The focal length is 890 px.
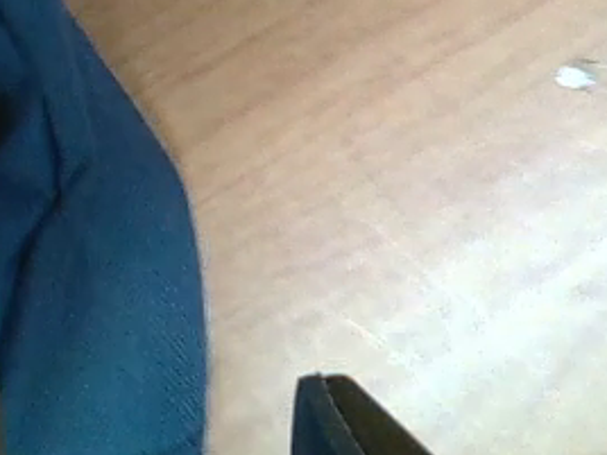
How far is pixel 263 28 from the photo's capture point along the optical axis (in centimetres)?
14.3

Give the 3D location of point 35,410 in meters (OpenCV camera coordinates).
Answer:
(-0.038, 0.026, 0.124)

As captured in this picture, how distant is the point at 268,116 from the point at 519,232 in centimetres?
4.7

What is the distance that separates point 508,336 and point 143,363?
0.066 metres

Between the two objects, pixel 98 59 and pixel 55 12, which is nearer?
pixel 55 12

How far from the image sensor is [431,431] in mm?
170

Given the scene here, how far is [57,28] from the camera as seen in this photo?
0.357 ft

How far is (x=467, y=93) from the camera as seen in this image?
0.150 m

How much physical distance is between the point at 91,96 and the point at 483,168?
0.218ft

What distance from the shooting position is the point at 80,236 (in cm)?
12.3

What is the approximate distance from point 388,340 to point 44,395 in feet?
0.210

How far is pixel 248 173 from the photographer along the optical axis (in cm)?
15.1

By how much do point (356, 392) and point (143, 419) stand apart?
0.178 ft

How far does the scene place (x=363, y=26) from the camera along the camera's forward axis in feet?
0.474

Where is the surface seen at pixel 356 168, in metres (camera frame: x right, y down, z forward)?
(0.009, -0.010, 0.152)

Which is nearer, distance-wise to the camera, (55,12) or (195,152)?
(55,12)

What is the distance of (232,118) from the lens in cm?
14.8

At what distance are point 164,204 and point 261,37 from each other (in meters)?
0.032

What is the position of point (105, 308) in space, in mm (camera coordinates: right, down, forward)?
(-29, 12, 128)

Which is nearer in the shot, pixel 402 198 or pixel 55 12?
pixel 55 12

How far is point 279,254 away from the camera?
15.7cm
